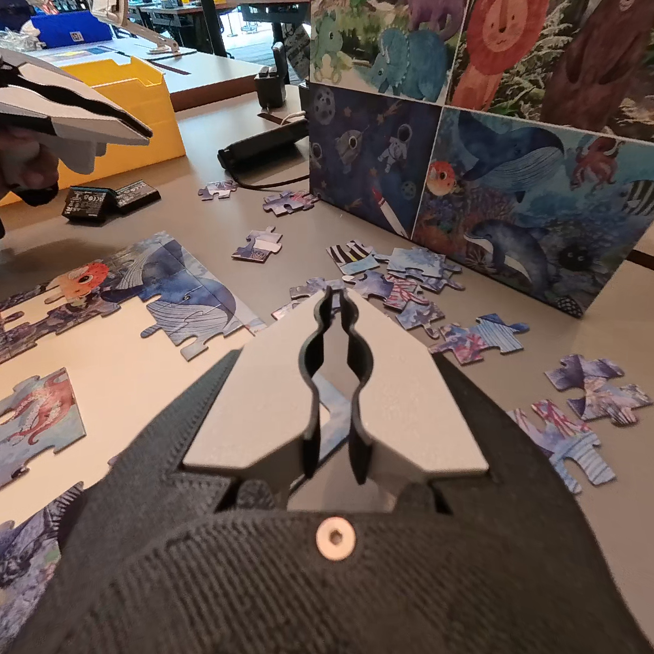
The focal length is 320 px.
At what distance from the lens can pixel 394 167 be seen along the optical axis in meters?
0.282

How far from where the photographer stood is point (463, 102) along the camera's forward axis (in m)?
0.219

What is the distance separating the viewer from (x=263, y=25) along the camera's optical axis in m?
4.589

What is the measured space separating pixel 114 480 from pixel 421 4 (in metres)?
0.312

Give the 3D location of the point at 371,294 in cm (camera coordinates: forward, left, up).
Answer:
(26.0, -3.8, 2.8)

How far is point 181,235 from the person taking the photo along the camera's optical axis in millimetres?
343

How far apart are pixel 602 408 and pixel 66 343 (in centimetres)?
37.2

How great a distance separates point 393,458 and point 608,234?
22.2 centimetres

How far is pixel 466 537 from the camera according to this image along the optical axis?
0.165 ft

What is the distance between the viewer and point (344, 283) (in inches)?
10.63

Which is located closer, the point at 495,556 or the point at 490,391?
the point at 495,556

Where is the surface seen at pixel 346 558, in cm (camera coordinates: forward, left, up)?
(4.9, -0.3, -3.5)

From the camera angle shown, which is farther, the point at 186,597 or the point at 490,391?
the point at 490,391

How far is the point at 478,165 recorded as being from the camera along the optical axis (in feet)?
0.755

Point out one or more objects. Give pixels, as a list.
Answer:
- yellow bin (123, 104)

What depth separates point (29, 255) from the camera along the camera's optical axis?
0.342 m

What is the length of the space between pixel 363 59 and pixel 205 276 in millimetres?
230
